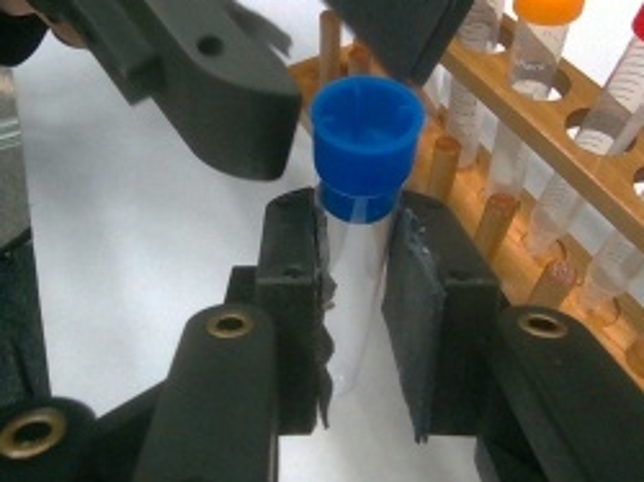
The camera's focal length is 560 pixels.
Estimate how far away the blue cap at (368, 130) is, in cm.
8.1
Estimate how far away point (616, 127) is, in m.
0.177
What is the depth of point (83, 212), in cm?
28.4
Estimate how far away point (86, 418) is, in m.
0.058
